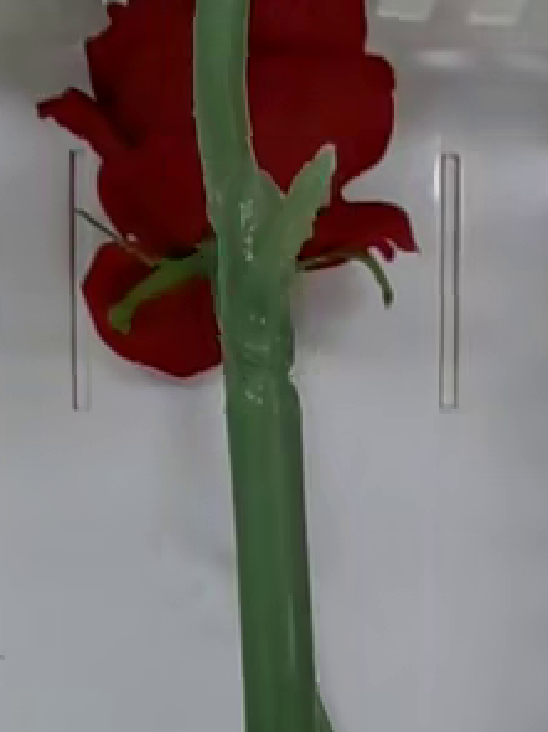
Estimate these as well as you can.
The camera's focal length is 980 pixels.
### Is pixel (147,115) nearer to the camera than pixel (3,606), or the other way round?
pixel (147,115)

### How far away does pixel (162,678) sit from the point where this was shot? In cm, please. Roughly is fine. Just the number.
28

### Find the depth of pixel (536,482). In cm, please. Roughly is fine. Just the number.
29

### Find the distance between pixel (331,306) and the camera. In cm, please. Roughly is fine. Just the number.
29

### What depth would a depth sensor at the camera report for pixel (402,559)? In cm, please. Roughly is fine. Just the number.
28

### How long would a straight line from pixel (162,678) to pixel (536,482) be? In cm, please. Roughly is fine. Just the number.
12

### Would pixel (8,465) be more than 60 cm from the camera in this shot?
no

